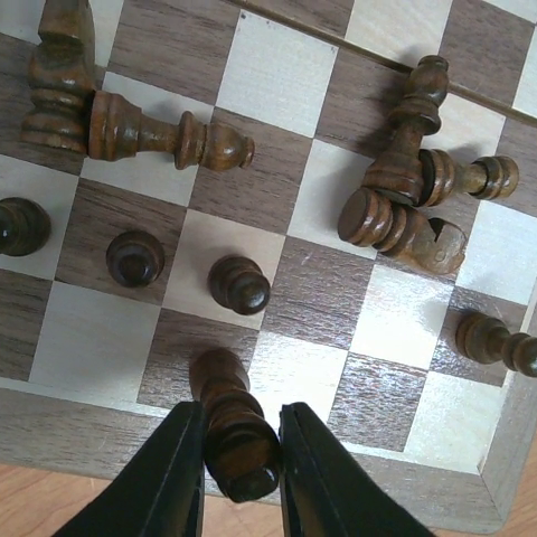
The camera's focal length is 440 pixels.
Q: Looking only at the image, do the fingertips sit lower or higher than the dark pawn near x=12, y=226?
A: Lower.
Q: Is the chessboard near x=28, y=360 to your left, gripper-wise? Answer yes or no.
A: Yes.
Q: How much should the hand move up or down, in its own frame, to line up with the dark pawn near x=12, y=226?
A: Up by 4.0 centimetres.
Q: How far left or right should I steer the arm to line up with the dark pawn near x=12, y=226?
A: Left by 5.1 centimetres.
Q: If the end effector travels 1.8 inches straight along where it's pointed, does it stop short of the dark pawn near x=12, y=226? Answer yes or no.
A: No.
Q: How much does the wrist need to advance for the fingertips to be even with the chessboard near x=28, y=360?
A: Approx. 2.8 centimetres.
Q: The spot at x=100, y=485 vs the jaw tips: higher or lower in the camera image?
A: Lower.
